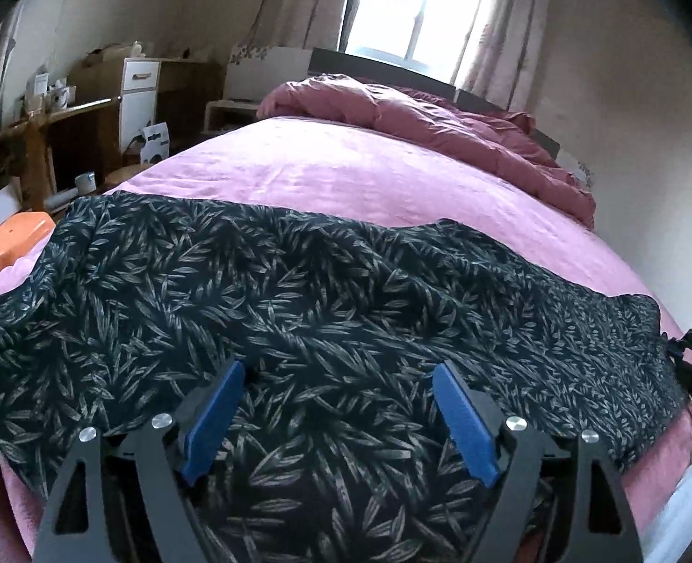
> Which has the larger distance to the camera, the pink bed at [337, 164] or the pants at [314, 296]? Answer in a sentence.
Between the pink bed at [337, 164] and the pants at [314, 296], the one lying at greater depth is the pink bed.
